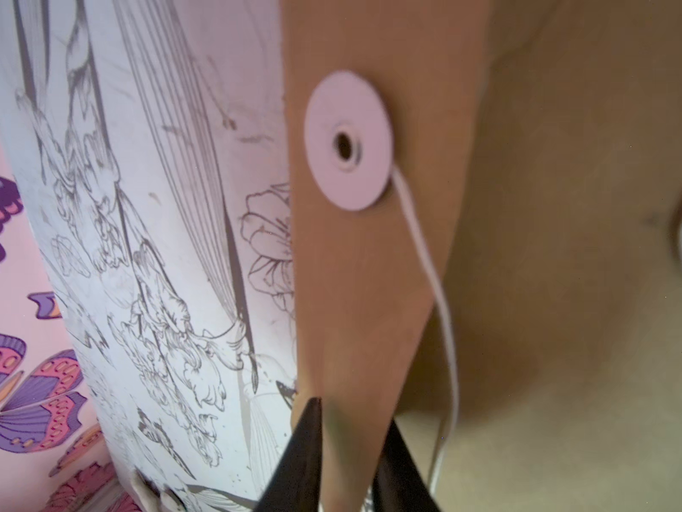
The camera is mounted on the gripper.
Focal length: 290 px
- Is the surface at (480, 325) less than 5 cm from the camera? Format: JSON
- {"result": false}
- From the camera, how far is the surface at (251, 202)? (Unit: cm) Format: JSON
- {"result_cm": 9.3}
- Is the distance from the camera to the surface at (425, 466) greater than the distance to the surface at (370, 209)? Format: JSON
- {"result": true}
